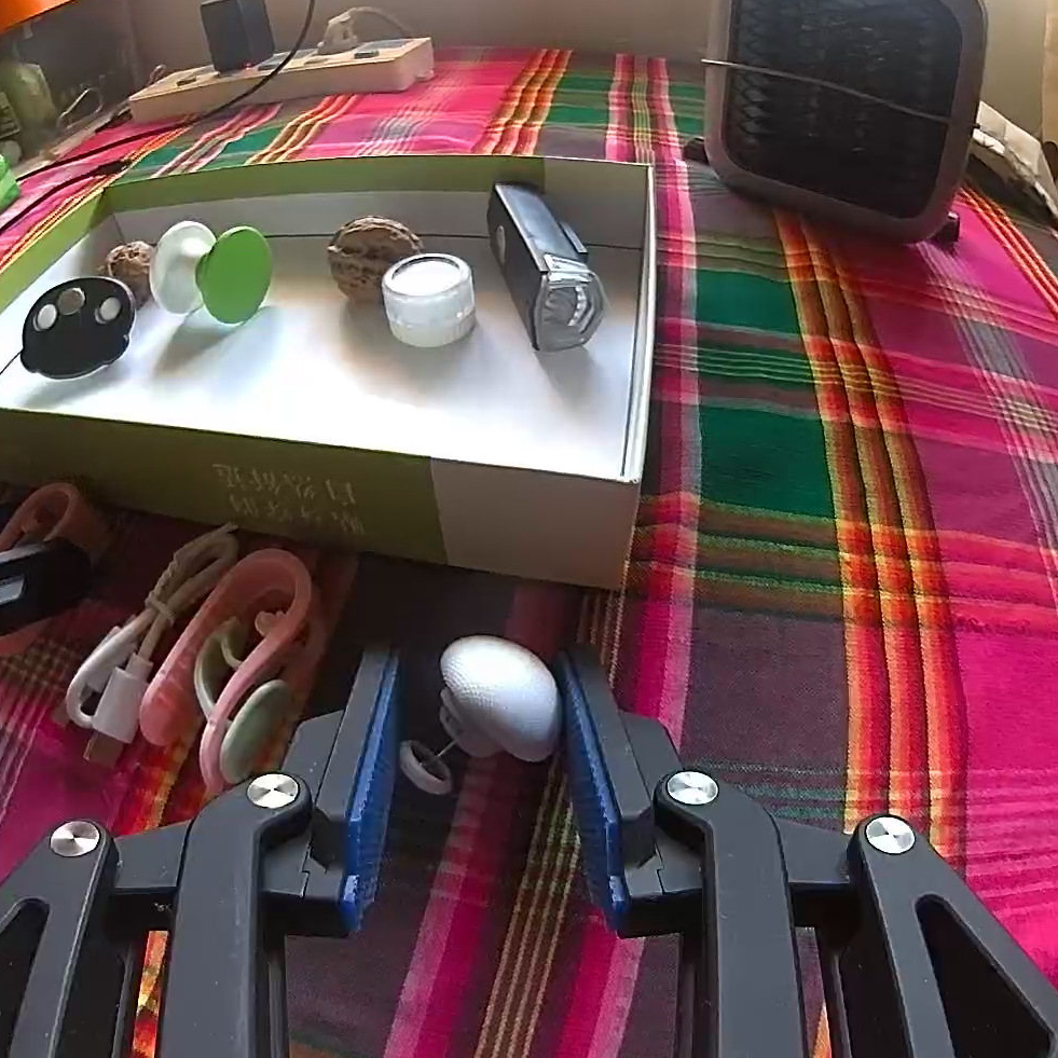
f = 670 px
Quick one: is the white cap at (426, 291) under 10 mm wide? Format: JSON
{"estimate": false}
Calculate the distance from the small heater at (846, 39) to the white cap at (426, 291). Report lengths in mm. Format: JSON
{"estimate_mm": 191}
